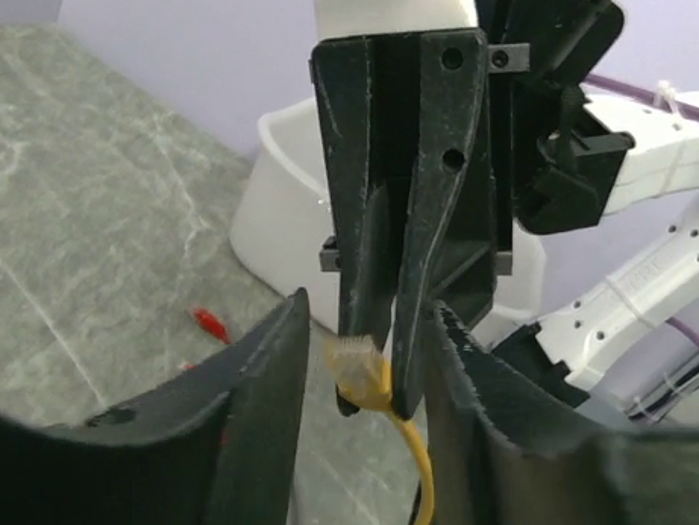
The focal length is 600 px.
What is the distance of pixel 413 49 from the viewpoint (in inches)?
7.87

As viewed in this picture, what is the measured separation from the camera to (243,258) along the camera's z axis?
64.4cm

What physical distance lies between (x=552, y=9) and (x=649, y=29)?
485 millimetres

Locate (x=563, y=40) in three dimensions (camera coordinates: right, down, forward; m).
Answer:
(0.098, -0.102, 0.261)

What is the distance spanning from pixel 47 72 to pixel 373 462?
60.4 centimetres

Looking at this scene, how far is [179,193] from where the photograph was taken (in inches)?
27.19

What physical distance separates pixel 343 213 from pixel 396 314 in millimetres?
38

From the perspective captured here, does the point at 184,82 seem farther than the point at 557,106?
Yes

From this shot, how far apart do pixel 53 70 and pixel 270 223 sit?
0.381 m

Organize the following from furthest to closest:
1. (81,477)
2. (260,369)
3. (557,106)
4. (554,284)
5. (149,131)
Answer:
(554,284), (149,131), (557,106), (260,369), (81,477)

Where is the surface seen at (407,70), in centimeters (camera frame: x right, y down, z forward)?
(2.0, -6.6, 20.2)

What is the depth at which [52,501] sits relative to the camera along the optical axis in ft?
0.151

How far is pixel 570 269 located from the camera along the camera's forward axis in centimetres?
78.8

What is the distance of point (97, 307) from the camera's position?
0.512 meters

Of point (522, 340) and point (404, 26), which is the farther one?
point (522, 340)

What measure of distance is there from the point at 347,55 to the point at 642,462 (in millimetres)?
185

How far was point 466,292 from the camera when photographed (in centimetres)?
21.2

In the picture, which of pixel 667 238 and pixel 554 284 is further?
pixel 554 284

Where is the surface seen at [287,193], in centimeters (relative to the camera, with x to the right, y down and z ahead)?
(-5.8, -6.6, 56.6)

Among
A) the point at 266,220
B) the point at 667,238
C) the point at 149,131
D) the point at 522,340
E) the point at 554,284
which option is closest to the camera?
the point at 667,238

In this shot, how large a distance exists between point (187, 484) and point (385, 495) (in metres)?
0.483

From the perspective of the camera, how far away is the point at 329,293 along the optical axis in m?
0.609

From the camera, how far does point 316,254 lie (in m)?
0.587
